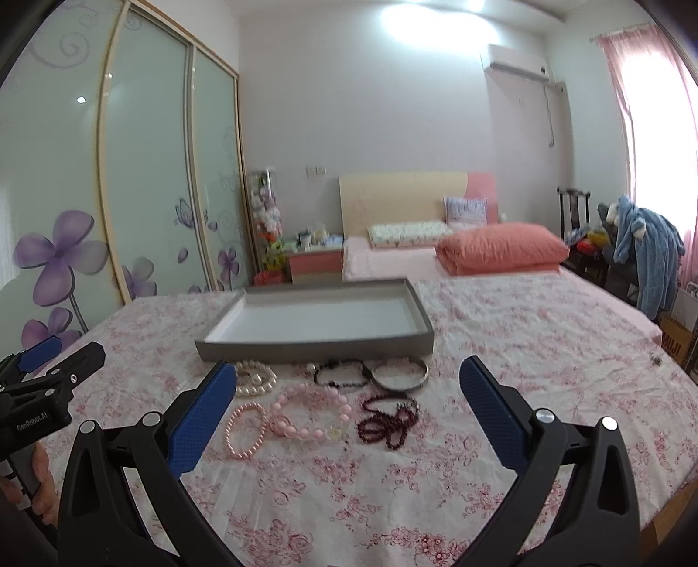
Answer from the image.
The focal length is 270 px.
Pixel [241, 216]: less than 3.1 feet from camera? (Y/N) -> N
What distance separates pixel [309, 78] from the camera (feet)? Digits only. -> 6
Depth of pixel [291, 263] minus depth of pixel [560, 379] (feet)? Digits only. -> 6
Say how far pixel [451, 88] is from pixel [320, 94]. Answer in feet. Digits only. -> 4
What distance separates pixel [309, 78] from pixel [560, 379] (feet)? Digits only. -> 9
